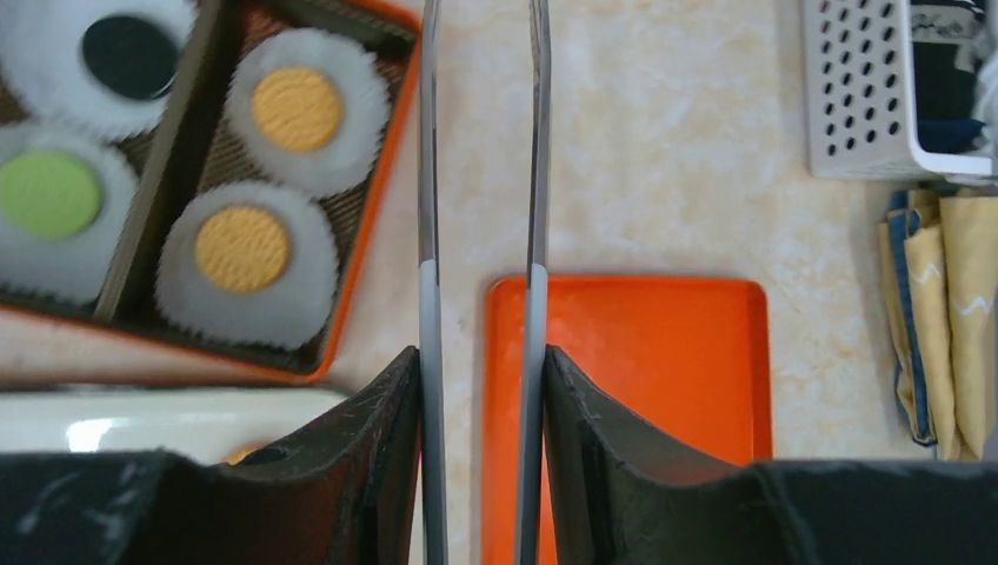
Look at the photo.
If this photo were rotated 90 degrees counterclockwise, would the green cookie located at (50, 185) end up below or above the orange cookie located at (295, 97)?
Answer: Below.
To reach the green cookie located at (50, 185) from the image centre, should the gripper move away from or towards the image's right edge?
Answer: Away from.
